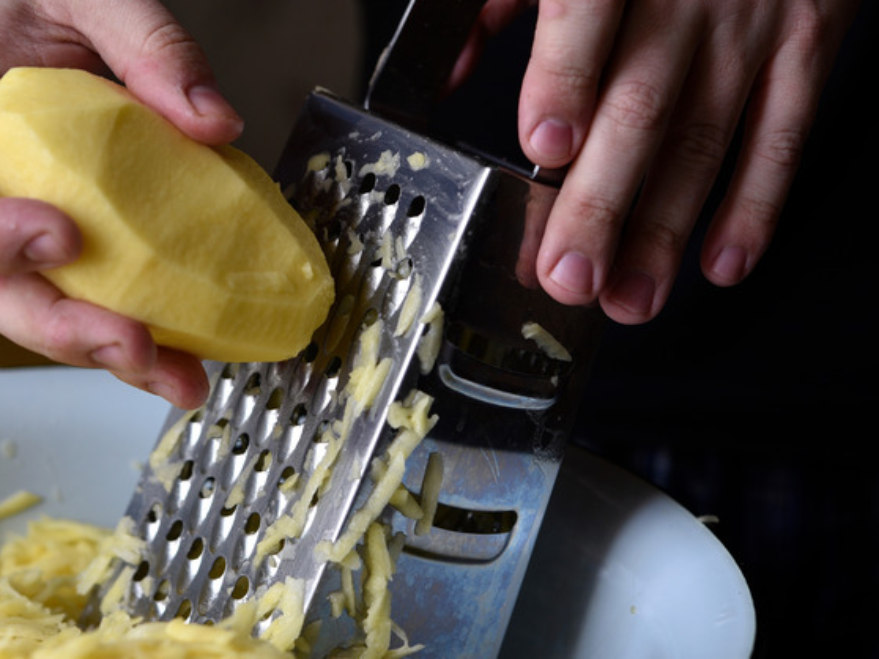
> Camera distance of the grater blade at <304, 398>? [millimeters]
472 mm
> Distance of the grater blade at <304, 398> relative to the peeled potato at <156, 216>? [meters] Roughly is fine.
0.08 m
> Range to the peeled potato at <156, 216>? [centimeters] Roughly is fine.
42 cm
